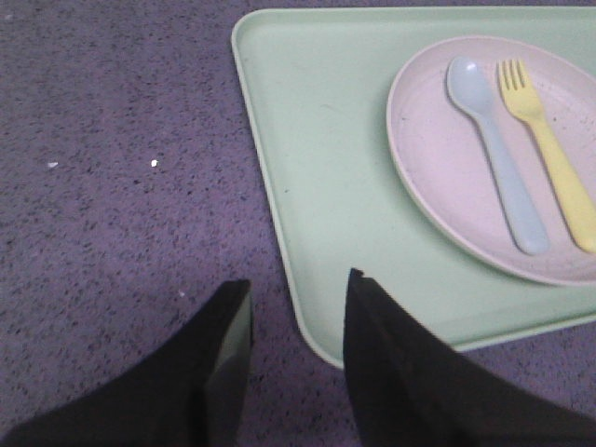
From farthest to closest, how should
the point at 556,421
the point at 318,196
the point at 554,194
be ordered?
the point at 554,194 → the point at 318,196 → the point at 556,421

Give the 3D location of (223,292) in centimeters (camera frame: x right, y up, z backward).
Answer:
(-1.8, -2.2, -10.9)

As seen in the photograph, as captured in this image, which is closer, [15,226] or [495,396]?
[495,396]

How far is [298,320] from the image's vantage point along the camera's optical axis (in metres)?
0.237

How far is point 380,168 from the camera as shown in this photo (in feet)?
1.015

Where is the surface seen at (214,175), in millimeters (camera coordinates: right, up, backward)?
(-53, 17, -286)

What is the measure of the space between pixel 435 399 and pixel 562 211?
0.972 ft

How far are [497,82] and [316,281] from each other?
22.2cm

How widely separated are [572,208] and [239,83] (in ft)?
0.794

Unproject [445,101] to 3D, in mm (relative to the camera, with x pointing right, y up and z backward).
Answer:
(109, 75, -339)

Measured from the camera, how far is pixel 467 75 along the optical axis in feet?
1.125

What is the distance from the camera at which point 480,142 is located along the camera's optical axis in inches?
12.86

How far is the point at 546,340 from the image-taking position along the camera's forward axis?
10.72 inches

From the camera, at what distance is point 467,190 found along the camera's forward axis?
0.306m

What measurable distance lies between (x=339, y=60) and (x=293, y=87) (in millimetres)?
47

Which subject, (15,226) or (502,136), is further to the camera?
(502,136)

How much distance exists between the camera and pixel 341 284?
266 millimetres

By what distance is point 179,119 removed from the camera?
11.84 inches

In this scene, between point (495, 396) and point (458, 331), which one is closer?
point (495, 396)

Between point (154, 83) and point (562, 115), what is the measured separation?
304 millimetres

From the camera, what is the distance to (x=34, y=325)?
0.749 feet

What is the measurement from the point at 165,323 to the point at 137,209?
0.069m

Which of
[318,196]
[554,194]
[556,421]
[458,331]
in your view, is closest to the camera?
[556,421]
